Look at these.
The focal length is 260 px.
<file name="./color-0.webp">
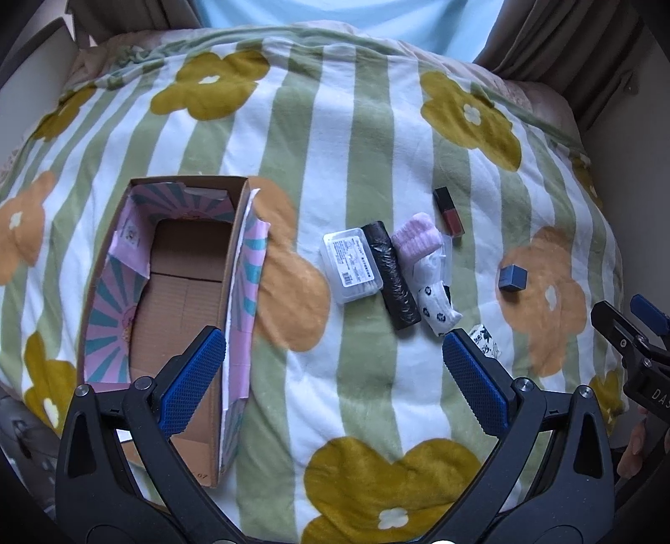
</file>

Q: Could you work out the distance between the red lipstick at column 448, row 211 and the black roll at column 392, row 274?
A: It comes to 5.7 in.
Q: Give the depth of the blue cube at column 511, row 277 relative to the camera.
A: Somewhere near 13.6 in.
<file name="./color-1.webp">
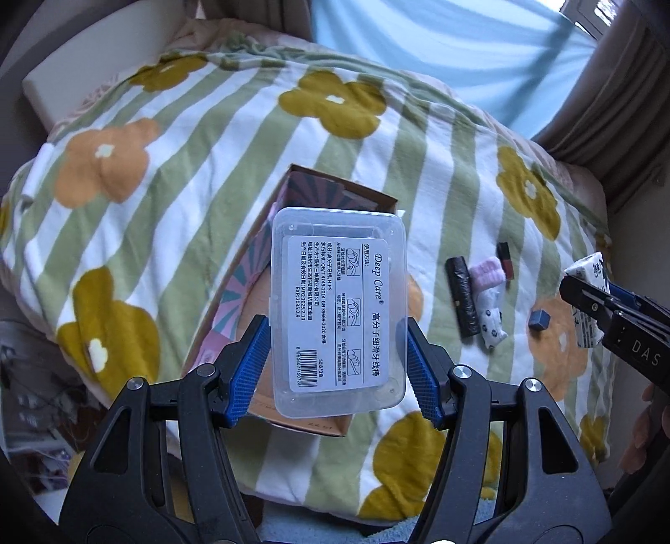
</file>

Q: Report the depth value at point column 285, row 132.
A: The camera is 18.7 in from point column 285, row 132.
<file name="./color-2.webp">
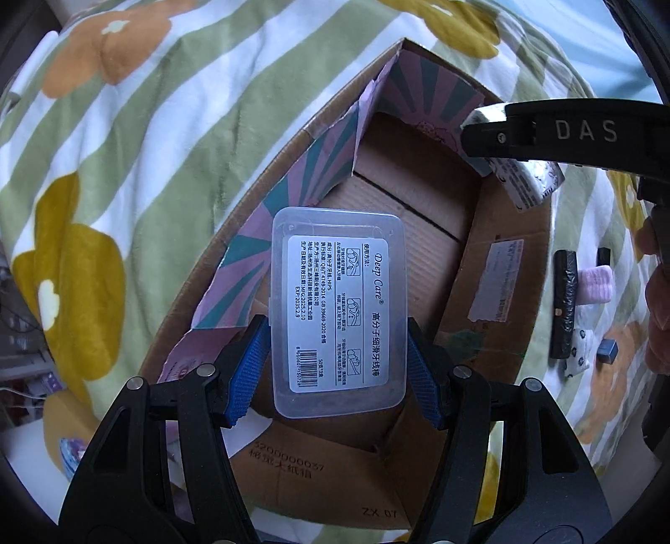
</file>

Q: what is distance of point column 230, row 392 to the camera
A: I'd estimate 2.6 in.
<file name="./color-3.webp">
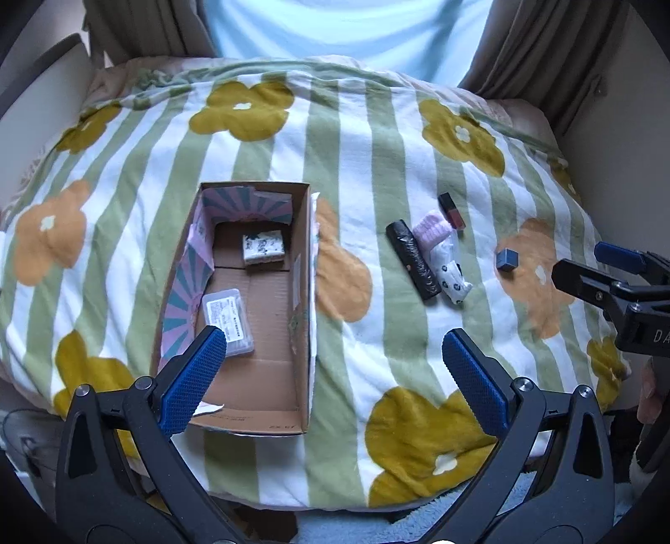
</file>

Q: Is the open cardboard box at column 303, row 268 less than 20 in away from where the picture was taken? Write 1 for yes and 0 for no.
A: 1
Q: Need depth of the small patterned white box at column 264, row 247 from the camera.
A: Looks like 15.1 in.
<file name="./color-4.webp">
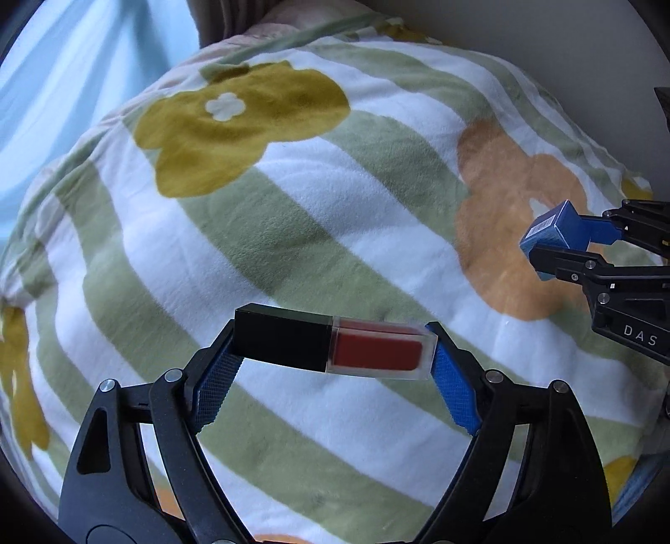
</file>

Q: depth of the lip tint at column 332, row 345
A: 3.6 in, roughly.
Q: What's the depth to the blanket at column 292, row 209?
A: 8.1 in.
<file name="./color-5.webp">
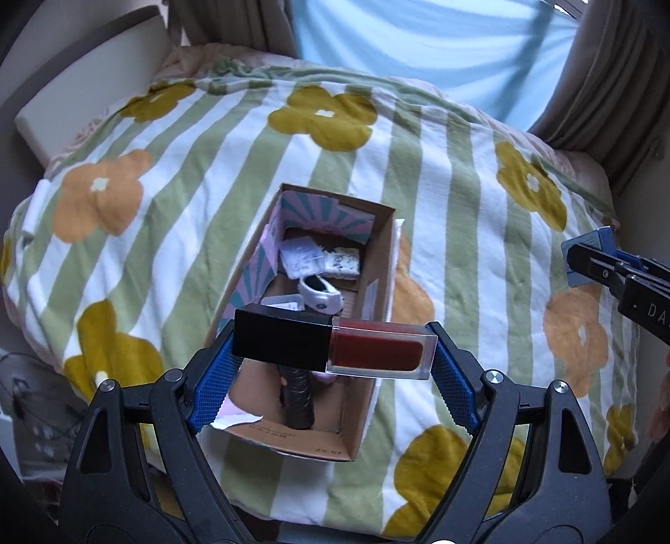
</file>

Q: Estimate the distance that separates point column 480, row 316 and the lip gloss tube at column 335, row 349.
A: approx 15.6 in
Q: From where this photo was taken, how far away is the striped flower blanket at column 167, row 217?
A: Around 15.0 in.
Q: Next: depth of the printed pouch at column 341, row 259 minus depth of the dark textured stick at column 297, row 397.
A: My estimate is 4.7 in.
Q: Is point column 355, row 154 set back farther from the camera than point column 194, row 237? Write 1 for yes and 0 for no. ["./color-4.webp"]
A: 1
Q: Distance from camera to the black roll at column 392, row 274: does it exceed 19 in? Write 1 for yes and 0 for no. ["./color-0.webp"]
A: 0
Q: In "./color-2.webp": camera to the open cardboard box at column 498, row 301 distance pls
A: Around 5.9 in.
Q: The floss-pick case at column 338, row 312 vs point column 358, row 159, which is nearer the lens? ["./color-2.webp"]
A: The floss-pick case at column 338, row 312 is closer.
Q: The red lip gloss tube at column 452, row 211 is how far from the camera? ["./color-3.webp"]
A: About 18.8 in.
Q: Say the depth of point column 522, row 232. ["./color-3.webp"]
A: The camera is 19.4 in from point column 522, row 232.
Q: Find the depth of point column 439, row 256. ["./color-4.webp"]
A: Close to 8.7 in.
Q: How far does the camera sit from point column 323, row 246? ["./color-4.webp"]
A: The depth is 8.3 in.
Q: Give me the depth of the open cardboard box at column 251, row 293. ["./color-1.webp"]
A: Depth: 14.1 in.
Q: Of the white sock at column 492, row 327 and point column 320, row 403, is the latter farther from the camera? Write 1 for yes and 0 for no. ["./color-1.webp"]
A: 0
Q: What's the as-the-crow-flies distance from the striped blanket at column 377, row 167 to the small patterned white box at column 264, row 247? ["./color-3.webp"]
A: Roughly 11.1 in.
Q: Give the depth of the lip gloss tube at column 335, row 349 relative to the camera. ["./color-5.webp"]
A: 3.7 in or so.
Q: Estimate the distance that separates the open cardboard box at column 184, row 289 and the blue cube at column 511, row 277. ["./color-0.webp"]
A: 19.3 in
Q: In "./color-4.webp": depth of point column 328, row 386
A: Close to 7.1 in.
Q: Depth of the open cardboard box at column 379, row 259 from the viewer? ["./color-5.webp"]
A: 13.3 in from the camera.
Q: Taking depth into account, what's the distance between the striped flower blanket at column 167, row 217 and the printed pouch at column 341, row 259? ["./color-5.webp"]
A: My estimate is 12.3 in.
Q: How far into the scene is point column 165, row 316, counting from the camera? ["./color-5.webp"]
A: About 12.5 in.
